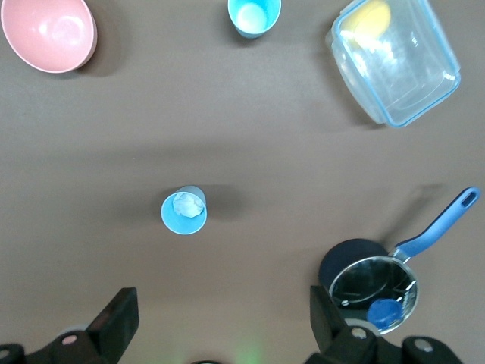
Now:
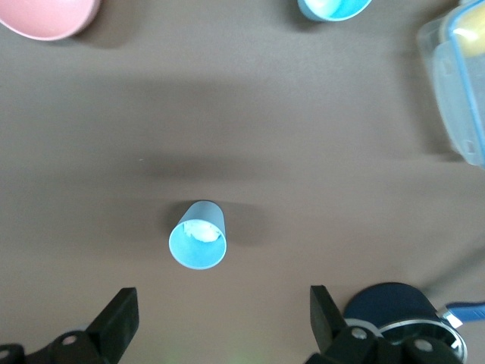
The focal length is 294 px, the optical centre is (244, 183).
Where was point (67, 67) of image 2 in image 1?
[73, 93]
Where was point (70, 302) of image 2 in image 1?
[83, 295]
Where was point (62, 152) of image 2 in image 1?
[72, 159]
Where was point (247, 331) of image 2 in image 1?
[239, 302]
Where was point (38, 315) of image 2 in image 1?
[56, 311]
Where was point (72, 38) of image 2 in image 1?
[77, 71]
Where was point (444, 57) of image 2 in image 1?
[338, 49]
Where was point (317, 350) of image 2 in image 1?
on the gripper
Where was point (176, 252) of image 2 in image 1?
[168, 223]
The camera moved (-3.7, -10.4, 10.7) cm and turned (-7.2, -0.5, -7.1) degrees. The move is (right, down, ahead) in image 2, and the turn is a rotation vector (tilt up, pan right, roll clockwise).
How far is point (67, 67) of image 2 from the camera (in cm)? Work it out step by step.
Same point in image 1: (73, 93)
Lens distortion: small
Corrected for the turn = (73, 93) rotated by (7.2, 0.5, 7.1) degrees = (83, 30)
Shift in y = 30 - 67 = -37 px
Pixels from centre = 30 - 183 = -153 px
Depth = (focal length · move down - pixels from centre · move ahead) / shift = (294 · (-10.4) - (-153) · 10.7) / (-37) = (-3057.6 - (-1637.1)) / (-37) = -1420.5 / (-37) = 38.4 cm
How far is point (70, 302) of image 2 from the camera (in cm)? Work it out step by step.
Same point in image 1: (83, 295)
Lens distortion: small
Corrected for the turn = (83, 295) rotated by (7.2, 0.5, 7.1) degrees = (82, 235)
Shift in y = 235 - 302 = -67 px
Pixels from centre = 235 - 183 = 52 px
Depth = (focal length · move down - pixels from centre · move ahead) / shift = (294 · (-10.4) - 52 · 10.7) / (-67) = (-3057.6 - 556.4) / (-67) = -3614 / (-67) = 53.9 cm
